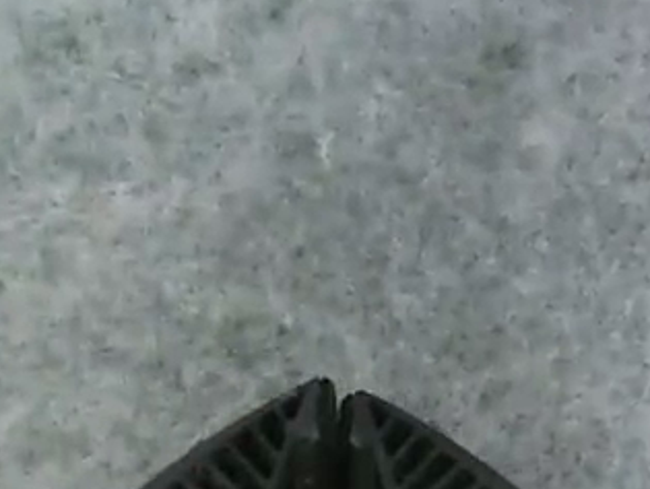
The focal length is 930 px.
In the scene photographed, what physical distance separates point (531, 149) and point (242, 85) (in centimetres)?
4.4

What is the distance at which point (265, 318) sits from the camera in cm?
13.8

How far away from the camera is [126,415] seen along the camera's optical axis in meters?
0.137

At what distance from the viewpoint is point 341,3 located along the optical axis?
0.461 feet

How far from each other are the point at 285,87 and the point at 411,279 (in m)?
0.034

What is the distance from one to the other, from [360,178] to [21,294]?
0.051 m

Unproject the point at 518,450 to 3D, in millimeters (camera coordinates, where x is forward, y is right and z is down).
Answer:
(138, 29, 31)

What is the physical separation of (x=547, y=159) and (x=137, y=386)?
0.229 feet

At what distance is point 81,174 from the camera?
5.45 inches

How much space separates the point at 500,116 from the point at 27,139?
6.9 cm

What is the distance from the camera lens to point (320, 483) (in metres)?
0.117

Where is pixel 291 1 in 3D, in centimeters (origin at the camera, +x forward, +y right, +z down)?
(14.0, -0.5, -3.6)

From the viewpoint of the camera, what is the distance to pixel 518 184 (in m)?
0.140

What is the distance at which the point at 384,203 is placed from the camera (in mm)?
139

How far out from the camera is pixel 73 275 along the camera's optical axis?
0.452ft

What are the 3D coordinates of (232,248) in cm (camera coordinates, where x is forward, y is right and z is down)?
(13.8, -1.4, 0.1)

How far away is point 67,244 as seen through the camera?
0.138 m

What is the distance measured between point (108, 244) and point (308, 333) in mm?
32
